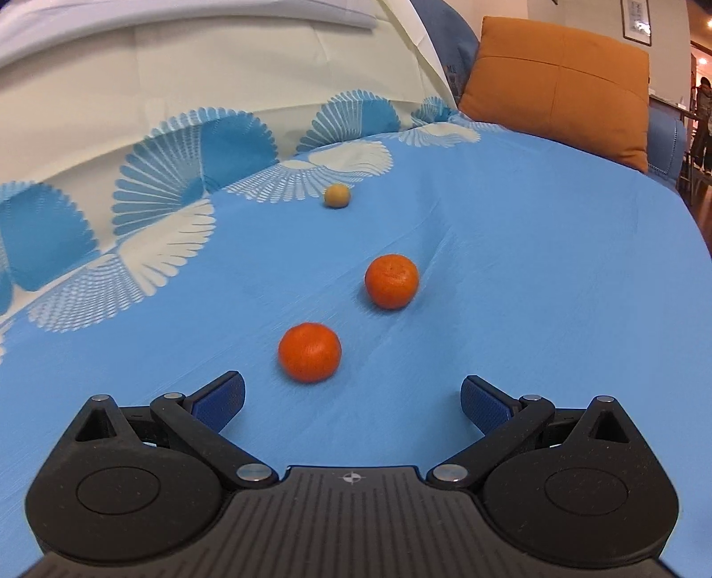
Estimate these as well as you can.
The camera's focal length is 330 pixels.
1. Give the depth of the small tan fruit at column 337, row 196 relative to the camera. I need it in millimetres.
331 millimetres from the camera.
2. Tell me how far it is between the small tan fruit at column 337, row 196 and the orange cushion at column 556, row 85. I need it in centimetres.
69.3 centimetres or so.
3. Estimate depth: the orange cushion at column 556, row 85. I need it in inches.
I'd say 22.4 inches.
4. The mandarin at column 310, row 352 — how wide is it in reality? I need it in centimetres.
3.5 centimetres, roughly.
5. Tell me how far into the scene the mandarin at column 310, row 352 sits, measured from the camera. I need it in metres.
0.170 metres, roughly.
